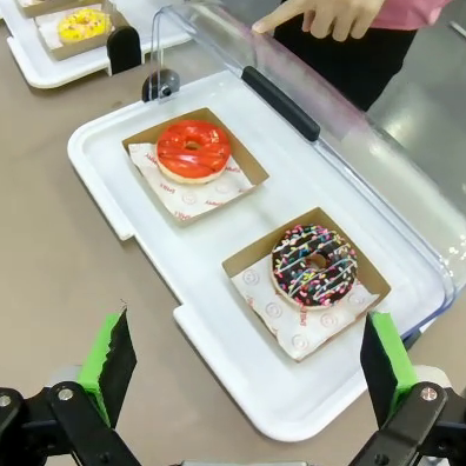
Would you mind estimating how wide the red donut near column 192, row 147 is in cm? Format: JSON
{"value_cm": 9.0}

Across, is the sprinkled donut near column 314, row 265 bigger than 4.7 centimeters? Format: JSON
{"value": true}

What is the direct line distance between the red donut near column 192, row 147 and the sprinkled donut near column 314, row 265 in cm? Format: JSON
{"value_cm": 21.1}

